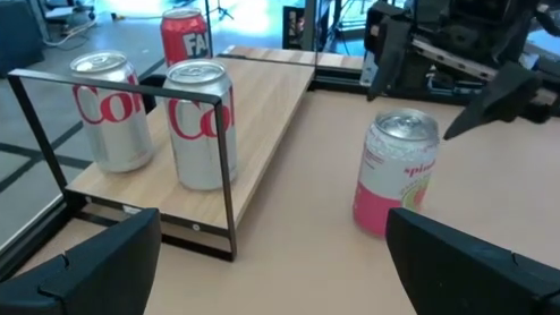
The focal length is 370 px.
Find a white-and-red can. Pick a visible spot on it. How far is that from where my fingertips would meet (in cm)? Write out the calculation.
Where the fingertips would meet: at (274, 225), depth ≈ 11.0 cm
White-and-red can: at (401, 136), depth ≈ 32.2 cm
Ahead = object depth - fingertip depth = 32.2 - 11.0 = 21.2 cm
Right of the fingertips ≈ 13.2 cm
Down from the fingertips ≈ -4.1 cm
Distance = √(ahead² + right² + down²) = √(21.2² + 13.2² + (-4.1)²) = 25.3 cm
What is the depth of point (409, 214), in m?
0.099
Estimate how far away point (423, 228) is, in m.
0.089
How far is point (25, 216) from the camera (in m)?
1.513
